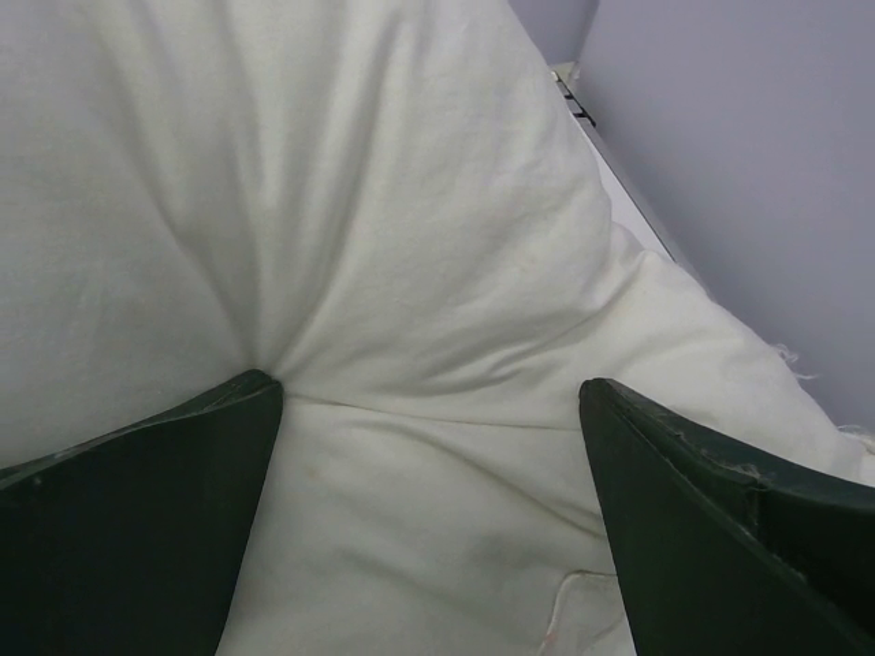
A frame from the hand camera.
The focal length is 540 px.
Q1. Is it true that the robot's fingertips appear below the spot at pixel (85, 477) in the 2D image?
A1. no

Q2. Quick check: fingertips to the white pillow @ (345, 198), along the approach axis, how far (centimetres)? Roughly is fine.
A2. approximately 3 cm

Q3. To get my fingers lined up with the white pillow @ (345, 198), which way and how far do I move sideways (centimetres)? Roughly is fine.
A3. 2 cm to the left

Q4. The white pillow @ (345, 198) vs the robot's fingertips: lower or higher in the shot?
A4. higher

